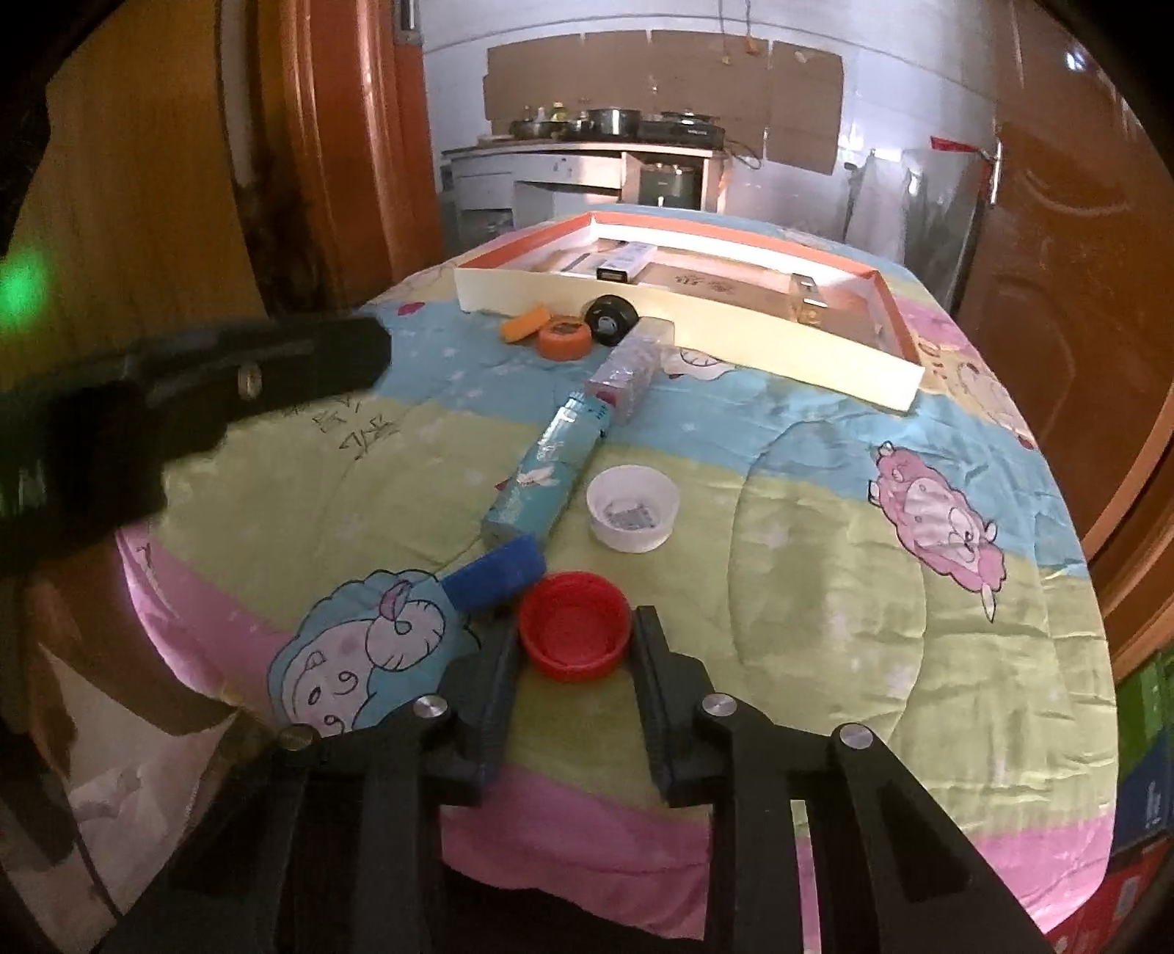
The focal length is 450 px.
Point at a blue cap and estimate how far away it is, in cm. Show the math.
Pixel: (507, 571)
Endpoints: (451, 603), (541, 551)
Size in pixels = √((541 − 451)² + (603 − 551)²) = 104 px
Actual size ≈ 2.9 cm
Distance = focal length × actual size / size in pixels = 450 × 2.9 / 104 = 12.5 cm
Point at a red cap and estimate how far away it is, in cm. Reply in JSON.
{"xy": [577, 617], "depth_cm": 12.5}
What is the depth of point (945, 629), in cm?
11.6
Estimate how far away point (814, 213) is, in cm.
155.5
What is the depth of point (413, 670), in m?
0.119
